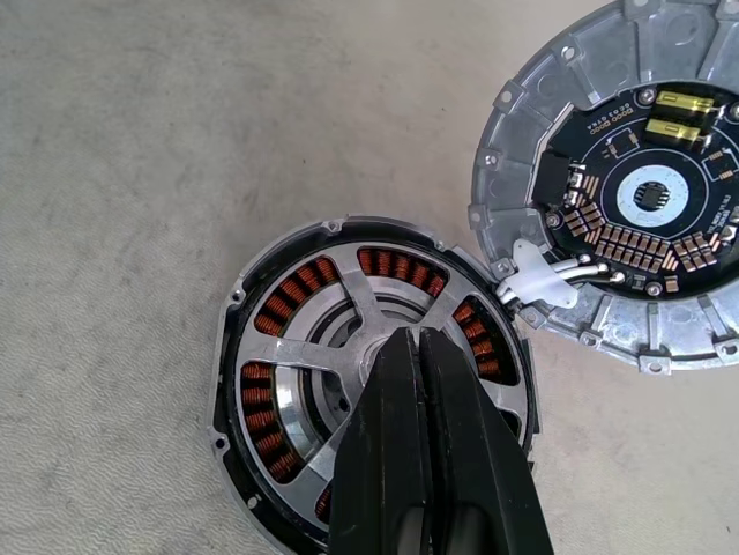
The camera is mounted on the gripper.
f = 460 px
The camera depth at the silver spoked rotor at x=301, y=354 is ten centimetres.
A string stretched from the motor housing at x=228, y=347 to the lid at x=624, y=195 would measure nine centimetres.
From the viewpoint of this photo, the lid at x=624, y=195 is ten centimetres away.
The z-distance from the camera to the motor housing at x=228, y=347 is ten centimetres.
